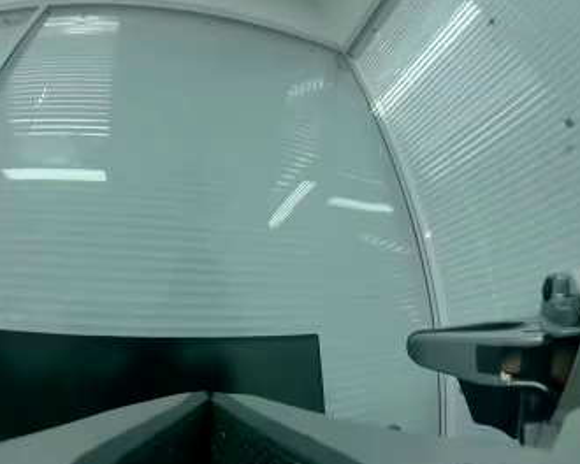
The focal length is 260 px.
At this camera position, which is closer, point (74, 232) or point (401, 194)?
point (74, 232)

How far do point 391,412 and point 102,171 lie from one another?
85.8 cm

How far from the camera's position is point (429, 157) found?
0.836 meters

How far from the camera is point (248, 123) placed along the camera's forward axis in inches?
27.53

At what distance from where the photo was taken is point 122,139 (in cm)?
51.2

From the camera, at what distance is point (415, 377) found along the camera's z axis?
0.636 meters

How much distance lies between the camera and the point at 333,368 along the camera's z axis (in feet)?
1.757

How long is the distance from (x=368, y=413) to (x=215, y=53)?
1.103m

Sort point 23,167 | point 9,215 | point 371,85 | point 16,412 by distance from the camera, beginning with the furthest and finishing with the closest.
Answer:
point 371,85 > point 23,167 > point 9,215 > point 16,412

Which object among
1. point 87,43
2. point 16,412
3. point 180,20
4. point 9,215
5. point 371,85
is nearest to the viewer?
point 16,412

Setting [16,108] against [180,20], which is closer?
[16,108]

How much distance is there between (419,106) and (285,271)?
2.428 ft

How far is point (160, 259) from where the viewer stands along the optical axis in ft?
1.486

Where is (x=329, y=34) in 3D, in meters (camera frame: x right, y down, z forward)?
(0.220, -0.881, 1.108)

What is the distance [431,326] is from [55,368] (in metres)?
0.849

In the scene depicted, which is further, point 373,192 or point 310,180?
point 373,192

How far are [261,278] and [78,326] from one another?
362mm

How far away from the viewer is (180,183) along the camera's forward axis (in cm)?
53.5

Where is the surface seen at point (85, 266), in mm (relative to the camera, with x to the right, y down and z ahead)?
(-362, 55, 378)

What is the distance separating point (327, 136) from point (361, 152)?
0.125 meters

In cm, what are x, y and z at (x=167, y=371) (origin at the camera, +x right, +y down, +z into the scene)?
(-13.0, 15.7, 24.8)

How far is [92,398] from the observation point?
0.185 meters

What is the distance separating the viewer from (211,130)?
2.077 feet
